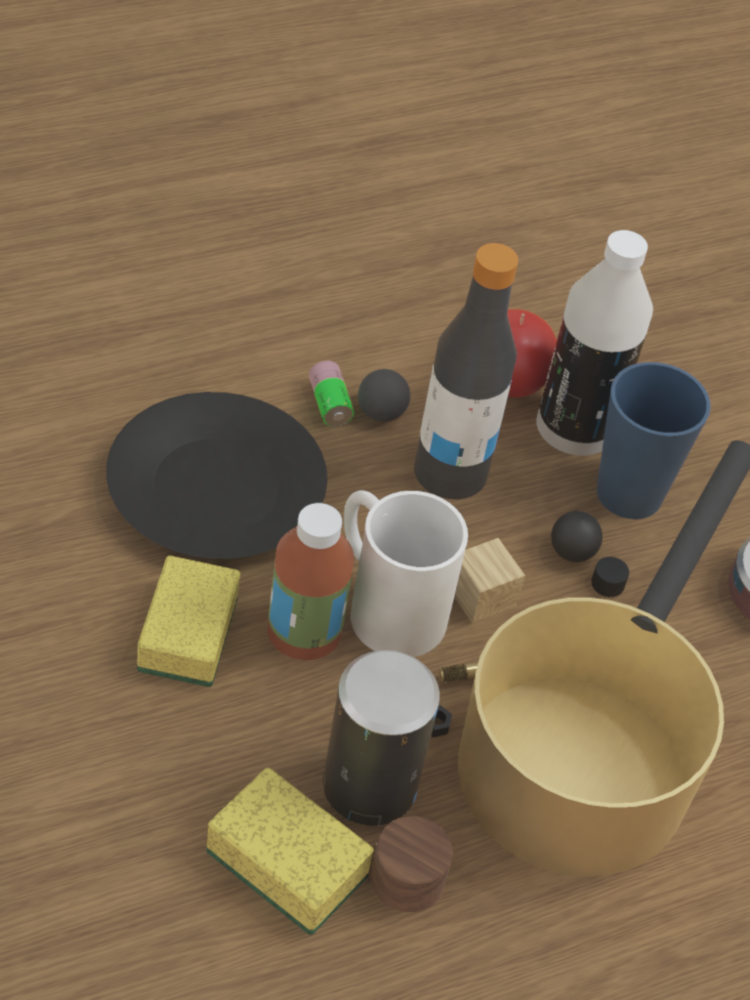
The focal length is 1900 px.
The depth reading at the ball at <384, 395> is one hundred fifty-two centimetres.
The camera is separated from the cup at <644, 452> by one hundred forty-four centimetres.
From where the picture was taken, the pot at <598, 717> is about one hundred thirty-eight centimetres away.
